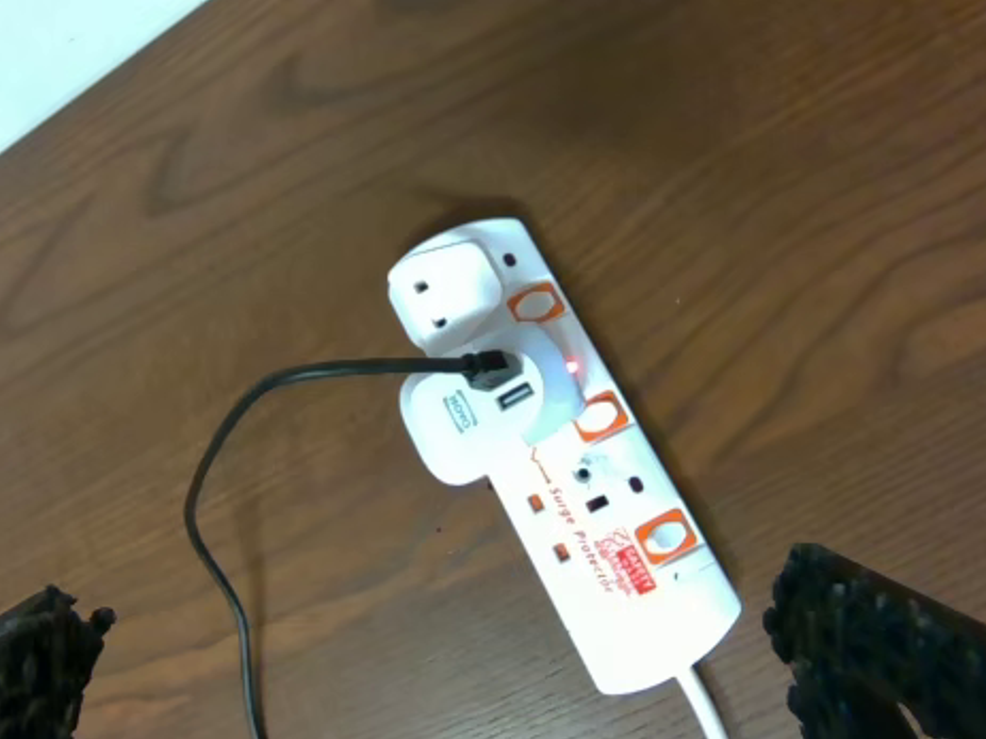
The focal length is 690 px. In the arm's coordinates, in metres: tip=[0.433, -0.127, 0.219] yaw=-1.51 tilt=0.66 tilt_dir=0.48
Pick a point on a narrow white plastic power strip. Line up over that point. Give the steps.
Narrow white plastic power strip: pixel (614, 542)
Where the gripper would land: (551, 538)
Error right in the image ~ 0.025 m
Error up in the image ~ -0.001 m
Image right, in the arm's axes = (cos(yaw), sin(yaw)) = (cos(-1.51), sin(-1.51)) = (0.061, -0.998)
Image up, in the arm's axes = (-sin(yaw), cos(yaw)) = (0.998, 0.061)
Move = error right * image right + error up * image up = 0.025 * (0.061, -0.998) + (-0.001) * (0.998, 0.061) = (0.001, -0.025) m
Target = tip + move = (0.433, -0.127) + (0.001, -0.025) = (0.434, -0.152) m
Distance to move = sqrt(0.001**2 + (-0.025)**2) = 0.025 m
Lined up before moving (within 0.02 m)? 0.025 >= 0.02, so no
